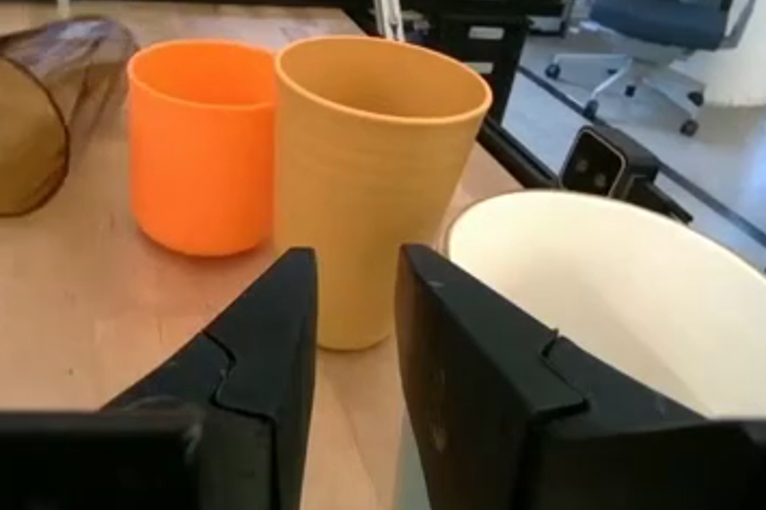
The fingertips would draw level with the amber tumbler at (9, 98) after a forward move of 0.248 metres.
The distance from the camera to the orange cup at (199, 78) is 0.376 metres.
From the hand's current position, the amber tumbler at (9, 98) is to the left.
To center on the orange cup at (199, 78), the arm must translate left.
